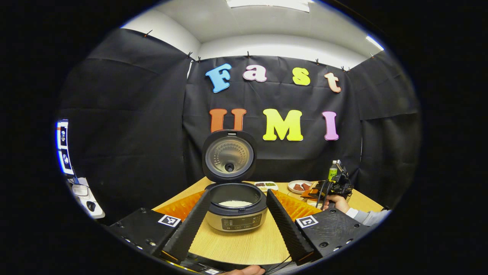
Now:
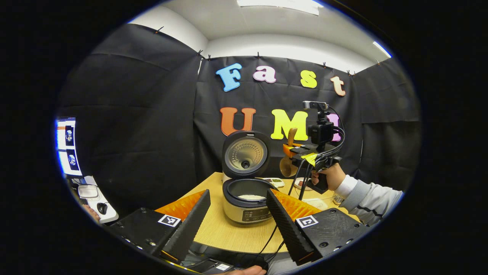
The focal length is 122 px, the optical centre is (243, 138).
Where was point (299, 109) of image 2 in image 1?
[292, 107]
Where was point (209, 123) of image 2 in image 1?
[198, 126]
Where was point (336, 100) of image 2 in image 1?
[332, 97]
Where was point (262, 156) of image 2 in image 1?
[247, 158]
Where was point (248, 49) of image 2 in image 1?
[239, 50]
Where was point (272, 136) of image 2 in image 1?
[264, 137]
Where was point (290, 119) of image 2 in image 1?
[283, 118]
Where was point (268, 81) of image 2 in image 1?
[258, 80]
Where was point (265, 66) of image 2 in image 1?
[256, 65]
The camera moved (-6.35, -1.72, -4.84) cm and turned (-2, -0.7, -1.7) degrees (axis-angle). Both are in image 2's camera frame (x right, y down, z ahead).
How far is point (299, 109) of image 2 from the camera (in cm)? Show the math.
In image 1: (292, 107)
Lens distortion: too large to triangulate
Estimated depth ≈ 97.8 cm
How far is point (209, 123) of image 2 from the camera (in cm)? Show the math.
In image 1: (198, 126)
Lens distortion: small
With the camera's turn undone = (198, 126) rotated by (2, 0.7, 1.7) degrees = (200, 120)
Disparity in x = 200 − 209 = -9 px, too small to triangulate
Estimated depth ≈ 99.6 cm
